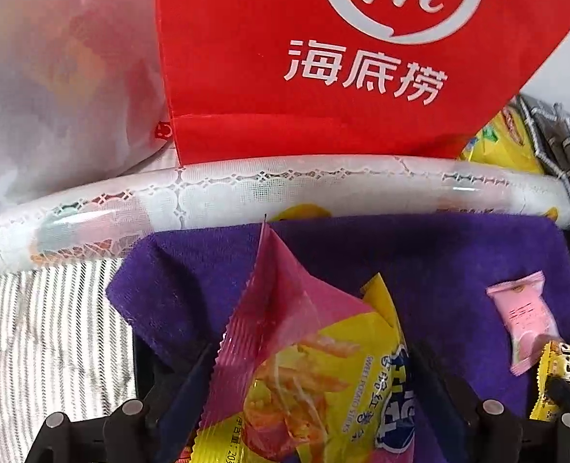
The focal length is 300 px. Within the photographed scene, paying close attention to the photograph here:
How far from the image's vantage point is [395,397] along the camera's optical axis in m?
0.086

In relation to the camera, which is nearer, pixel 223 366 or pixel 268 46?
pixel 223 366

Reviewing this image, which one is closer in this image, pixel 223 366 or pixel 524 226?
pixel 223 366

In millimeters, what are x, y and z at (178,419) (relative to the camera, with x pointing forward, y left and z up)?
(69, 32, -52)

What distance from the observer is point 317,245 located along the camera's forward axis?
15.9 cm

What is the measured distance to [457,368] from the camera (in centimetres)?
14.9

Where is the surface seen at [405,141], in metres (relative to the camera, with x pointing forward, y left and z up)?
(0.193, -0.083, 0.066)

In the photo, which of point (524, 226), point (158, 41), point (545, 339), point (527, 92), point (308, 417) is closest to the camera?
point (308, 417)

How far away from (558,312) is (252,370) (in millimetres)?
262

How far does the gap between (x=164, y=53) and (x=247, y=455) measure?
18.2cm

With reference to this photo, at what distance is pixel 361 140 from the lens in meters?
0.192

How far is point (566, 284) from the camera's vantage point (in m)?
0.170

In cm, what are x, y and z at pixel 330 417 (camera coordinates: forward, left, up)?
(8.1, -1.4, -5.9)

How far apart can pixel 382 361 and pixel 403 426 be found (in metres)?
0.030

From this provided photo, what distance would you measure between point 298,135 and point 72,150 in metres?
0.141

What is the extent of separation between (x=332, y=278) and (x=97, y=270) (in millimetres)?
146

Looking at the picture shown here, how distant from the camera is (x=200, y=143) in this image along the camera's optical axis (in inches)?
7.22

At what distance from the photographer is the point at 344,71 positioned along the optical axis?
0.147 metres

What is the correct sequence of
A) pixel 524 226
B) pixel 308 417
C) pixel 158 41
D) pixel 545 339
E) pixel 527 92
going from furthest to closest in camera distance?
1. pixel 527 92
2. pixel 524 226
3. pixel 545 339
4. pixel 158 41
5. pixel 308 417

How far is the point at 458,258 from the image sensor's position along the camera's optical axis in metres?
0.186

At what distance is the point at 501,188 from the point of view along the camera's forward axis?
0.585 feet

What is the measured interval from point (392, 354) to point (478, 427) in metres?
0.040

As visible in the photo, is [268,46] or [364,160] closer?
[268,46]
